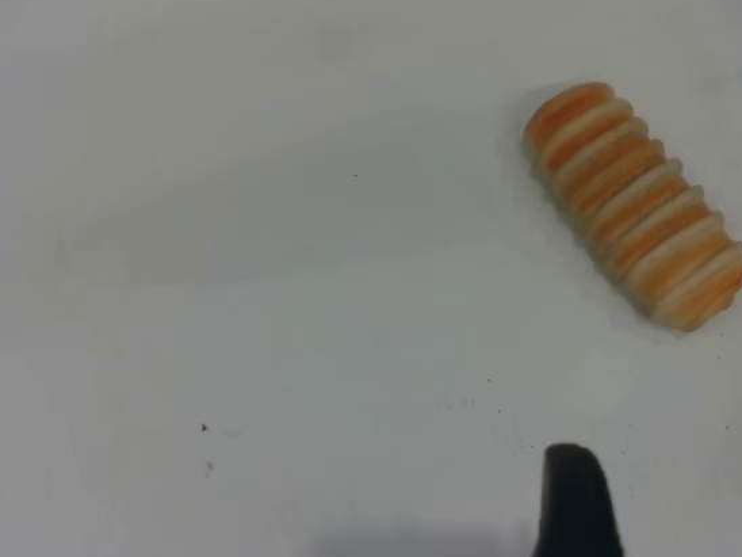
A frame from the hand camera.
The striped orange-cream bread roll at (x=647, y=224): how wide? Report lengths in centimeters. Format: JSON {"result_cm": 6.1}
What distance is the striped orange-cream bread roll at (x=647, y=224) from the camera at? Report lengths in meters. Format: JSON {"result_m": 0.431}
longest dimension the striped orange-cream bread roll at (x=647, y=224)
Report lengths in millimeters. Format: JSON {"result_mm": 146}
